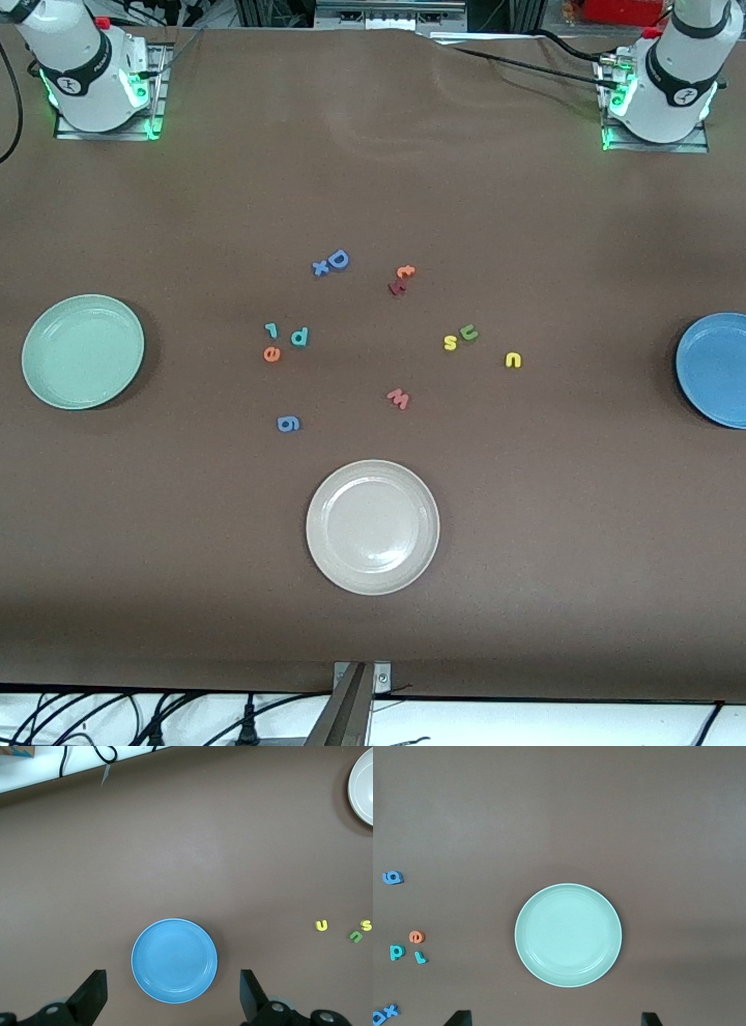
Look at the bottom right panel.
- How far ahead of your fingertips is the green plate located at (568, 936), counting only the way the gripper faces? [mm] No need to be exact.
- About 389mm.
